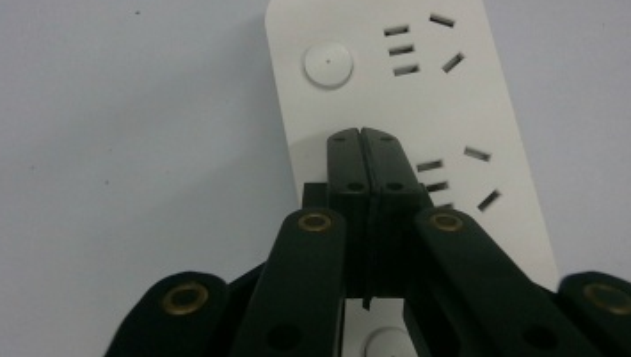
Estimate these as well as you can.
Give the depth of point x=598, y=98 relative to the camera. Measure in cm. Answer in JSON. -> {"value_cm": 14.2}
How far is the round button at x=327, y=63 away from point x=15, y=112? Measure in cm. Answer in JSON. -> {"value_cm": 12.1}
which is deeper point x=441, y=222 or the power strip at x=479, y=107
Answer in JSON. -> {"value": "power strip at x=479, y=107"}
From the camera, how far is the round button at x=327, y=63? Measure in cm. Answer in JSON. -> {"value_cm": 11.5}
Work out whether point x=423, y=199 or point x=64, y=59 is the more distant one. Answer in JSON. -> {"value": "point x=64, y=59"}
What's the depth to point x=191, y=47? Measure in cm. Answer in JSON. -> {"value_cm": 14.9}
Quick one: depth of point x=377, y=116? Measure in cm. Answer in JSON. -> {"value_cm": 11.3}
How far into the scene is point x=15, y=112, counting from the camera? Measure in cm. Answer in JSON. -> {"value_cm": 14.8}
